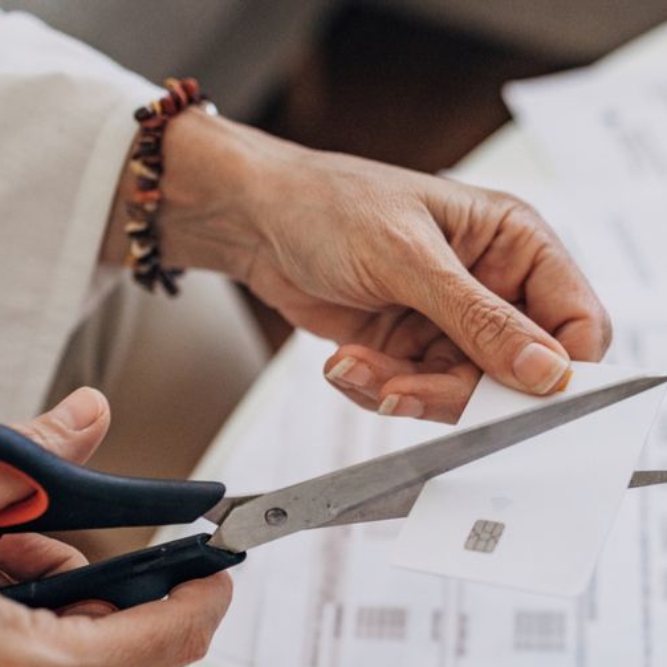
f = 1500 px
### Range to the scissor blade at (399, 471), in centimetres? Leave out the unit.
37.9

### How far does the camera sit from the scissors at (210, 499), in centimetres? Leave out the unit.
36.3

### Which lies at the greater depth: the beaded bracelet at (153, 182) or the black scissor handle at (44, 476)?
beaded bracelet

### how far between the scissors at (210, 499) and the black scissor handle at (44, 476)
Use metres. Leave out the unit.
0.039

